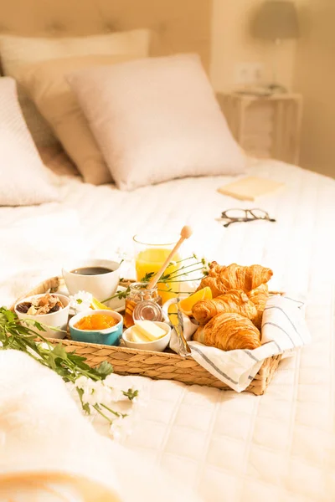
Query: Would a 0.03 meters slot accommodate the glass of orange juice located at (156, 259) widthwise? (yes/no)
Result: no
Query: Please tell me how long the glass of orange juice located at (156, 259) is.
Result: 0.12 meters
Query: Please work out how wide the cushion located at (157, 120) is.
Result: 0.40 meters
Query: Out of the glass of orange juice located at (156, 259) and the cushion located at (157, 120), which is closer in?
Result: the glass of orange juice
